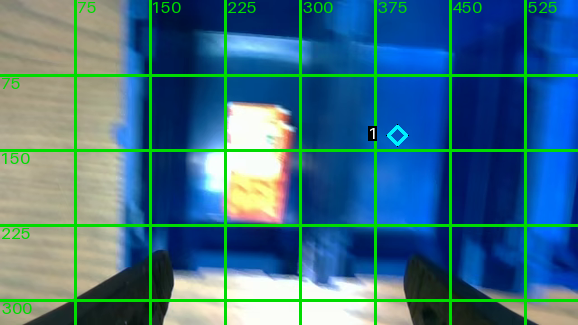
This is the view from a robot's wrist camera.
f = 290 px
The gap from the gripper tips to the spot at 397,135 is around 0.157 m.
